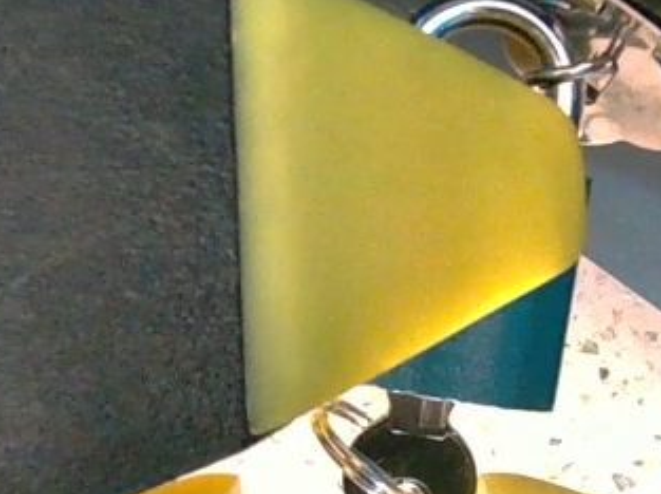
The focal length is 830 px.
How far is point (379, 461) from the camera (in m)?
0.087
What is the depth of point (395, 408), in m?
0.086
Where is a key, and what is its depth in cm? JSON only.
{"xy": [414, 442], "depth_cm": 8.7}
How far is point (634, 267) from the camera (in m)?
0.148
